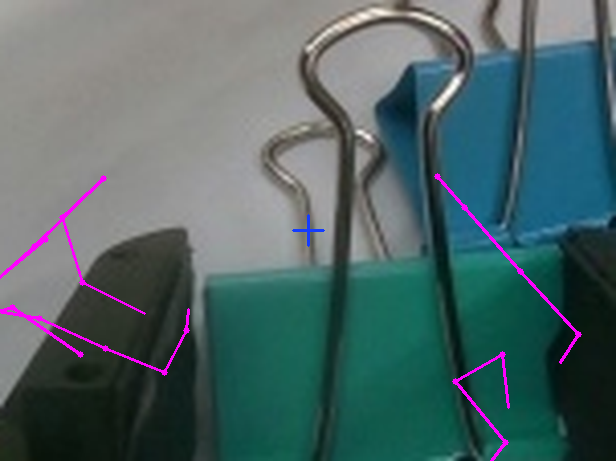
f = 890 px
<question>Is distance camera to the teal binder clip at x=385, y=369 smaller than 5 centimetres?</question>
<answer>nope</answer>
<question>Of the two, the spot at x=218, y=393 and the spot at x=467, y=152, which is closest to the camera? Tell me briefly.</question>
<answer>The spot at x=218, y=393 is closer.</answer>
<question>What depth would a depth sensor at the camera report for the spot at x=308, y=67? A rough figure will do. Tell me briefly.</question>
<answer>Around 14 centimetres.</answer>
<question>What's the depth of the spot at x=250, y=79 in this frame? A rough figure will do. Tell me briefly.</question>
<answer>The camera is 14 centimetres from the spot at x=250, y=79.</answer>
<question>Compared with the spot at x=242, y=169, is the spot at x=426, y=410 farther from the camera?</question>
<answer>nope</answer>
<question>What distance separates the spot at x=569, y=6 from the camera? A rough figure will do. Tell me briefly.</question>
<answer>Around 16 centimetres.</answer>
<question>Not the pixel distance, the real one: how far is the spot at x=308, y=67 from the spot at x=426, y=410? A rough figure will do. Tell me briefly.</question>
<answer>Close to 7 centimetres.</answer>
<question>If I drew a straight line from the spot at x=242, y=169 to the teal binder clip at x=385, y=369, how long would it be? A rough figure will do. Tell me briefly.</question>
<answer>Close to 5 centimetres.</answer>
